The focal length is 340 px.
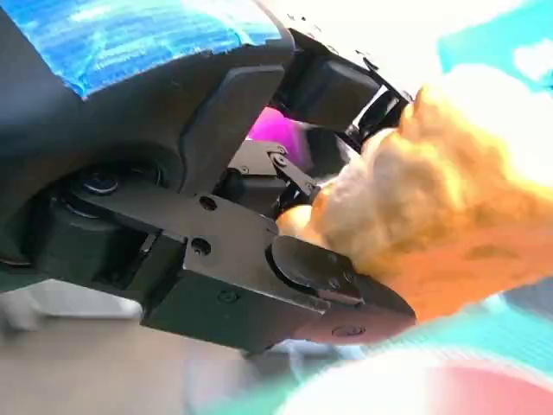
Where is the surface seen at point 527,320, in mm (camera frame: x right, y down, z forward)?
(308, 135, 410)

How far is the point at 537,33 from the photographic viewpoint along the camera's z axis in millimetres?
852

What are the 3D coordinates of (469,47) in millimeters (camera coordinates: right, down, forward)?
(524, -437, 905)

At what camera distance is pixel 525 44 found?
2.825 feet

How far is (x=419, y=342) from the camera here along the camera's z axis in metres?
0.41

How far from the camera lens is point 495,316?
43.3cm

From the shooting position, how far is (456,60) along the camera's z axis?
917 millimetres

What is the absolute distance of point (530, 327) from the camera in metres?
0.40

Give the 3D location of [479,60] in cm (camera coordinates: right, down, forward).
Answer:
(54.7, -40.0, 89.7)

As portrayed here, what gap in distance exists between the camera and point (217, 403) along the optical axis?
16.03 inches

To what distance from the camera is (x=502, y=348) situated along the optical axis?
0.37 m

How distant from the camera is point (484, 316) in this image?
1.441 feet
